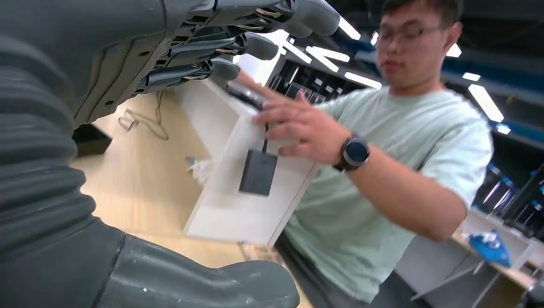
the surface at column 338, row 247 depth (from camera) (inches) = 29.9
the surface at column 294, row 129 depth (from camera) (inches) = 16.3
the surface at column 246, row 181 range from camera (inches) = 17.0
